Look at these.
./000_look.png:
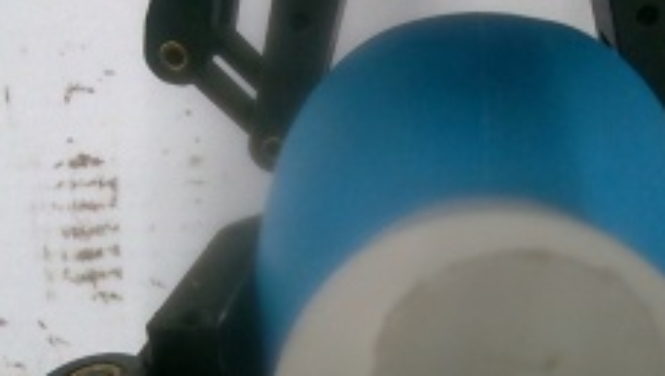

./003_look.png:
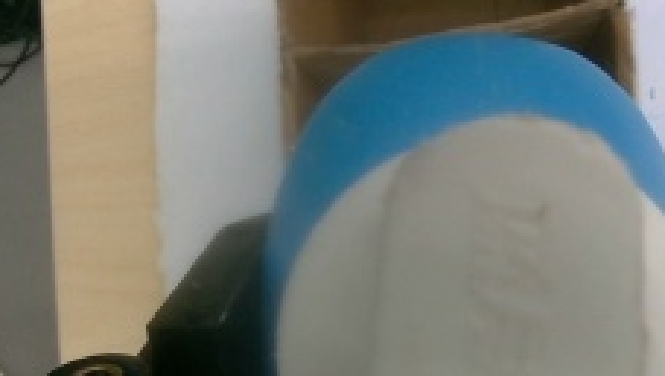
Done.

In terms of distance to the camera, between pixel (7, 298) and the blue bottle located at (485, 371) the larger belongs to pixel (7, 298).
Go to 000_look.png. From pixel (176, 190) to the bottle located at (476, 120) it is two hundred sixty-one millimetres.
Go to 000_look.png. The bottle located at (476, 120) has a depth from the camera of sixty-seven millimetres.
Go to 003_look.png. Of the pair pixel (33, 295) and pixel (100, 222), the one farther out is pixel (33, 295).
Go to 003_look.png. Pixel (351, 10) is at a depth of three hundred twelve millimetres.
